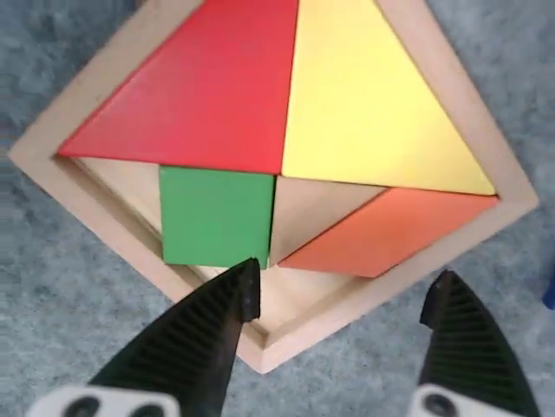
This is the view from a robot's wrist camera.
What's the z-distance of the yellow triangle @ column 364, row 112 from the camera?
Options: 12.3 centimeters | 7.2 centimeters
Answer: 12.3 centimeters
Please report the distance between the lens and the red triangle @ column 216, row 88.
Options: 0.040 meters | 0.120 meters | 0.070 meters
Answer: 0.120 meters
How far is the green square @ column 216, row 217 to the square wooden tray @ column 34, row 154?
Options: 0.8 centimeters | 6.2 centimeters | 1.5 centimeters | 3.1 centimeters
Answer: 6.2 centimeters
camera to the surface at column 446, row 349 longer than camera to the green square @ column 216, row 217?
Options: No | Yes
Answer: No
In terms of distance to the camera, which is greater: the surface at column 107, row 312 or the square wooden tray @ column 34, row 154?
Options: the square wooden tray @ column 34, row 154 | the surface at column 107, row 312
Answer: the surface at column 107, row 312
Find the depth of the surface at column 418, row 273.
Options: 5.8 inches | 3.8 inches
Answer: 5.8 inches
